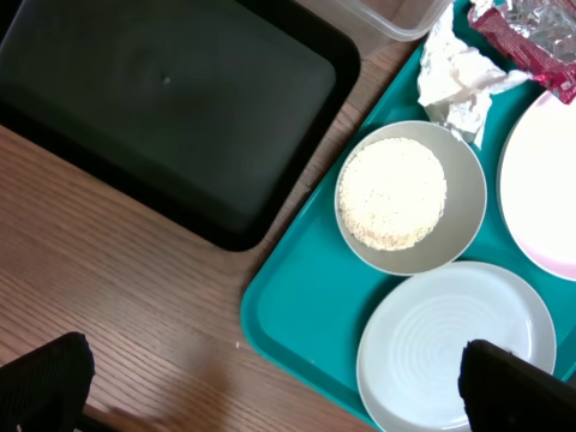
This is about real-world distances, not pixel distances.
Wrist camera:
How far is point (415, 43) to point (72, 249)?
34.5 cm.

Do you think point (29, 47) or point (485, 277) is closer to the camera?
Point (29, 47).

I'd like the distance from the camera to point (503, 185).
34.5 cm.

